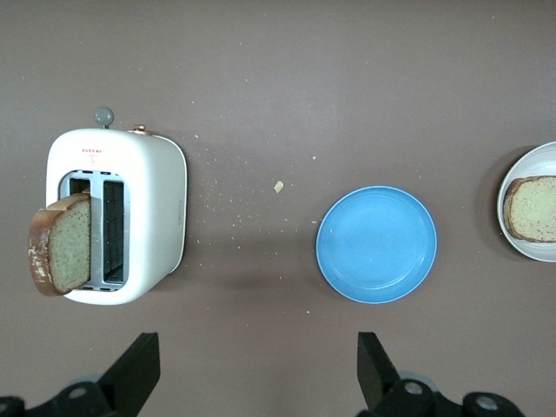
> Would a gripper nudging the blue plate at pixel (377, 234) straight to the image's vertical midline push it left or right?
left
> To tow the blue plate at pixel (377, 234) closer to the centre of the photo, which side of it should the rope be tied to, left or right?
left
